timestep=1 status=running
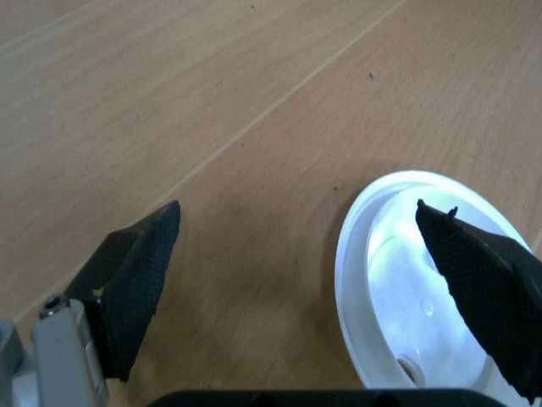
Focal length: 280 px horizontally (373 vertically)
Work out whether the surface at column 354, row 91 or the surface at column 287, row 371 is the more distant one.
the surface at column 354, row 91
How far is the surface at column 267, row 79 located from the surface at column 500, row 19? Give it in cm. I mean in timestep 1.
18.9 centimetres
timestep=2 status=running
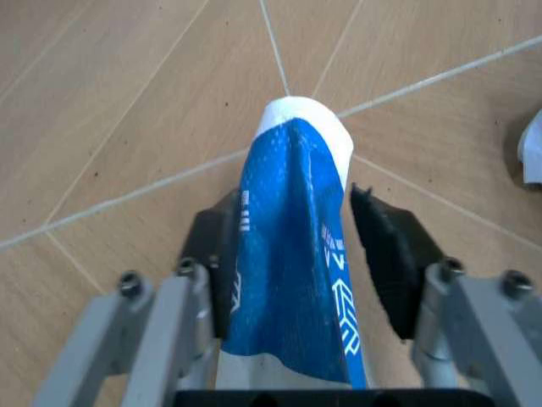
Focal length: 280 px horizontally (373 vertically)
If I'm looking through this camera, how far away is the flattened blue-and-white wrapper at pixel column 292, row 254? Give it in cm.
12.2 centimetres
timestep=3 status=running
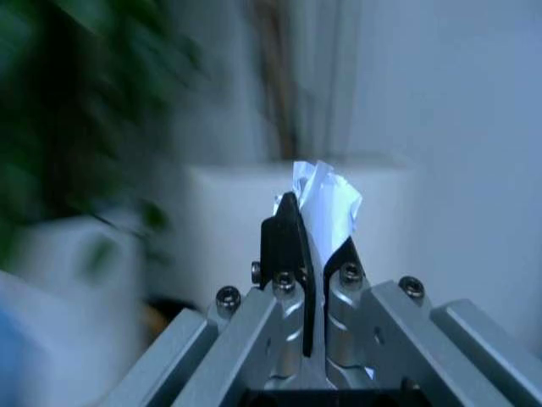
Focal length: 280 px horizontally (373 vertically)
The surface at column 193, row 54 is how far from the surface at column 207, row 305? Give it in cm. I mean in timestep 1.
12.5 centimetres
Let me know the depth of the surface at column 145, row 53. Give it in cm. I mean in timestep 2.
26.4 centimetres
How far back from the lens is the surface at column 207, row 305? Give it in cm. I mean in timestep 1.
12.3 centimetres
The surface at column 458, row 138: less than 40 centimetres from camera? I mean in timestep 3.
no
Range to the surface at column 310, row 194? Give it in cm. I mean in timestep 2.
12.5 centimetres
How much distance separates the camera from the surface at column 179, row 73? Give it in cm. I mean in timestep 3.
74.0 centimetres
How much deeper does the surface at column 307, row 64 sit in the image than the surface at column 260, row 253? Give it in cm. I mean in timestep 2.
9.9 centimetres
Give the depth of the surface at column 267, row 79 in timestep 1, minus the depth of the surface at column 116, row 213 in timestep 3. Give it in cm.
-54.0 centimetres
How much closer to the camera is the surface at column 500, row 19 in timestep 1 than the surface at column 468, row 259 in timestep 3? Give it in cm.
51.2 centimetres
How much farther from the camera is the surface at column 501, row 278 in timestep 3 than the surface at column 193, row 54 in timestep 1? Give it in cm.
50.7 centimetres
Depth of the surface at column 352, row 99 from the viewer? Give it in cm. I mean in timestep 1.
17.2 centimetres
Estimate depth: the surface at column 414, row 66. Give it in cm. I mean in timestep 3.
74.7 centimetres
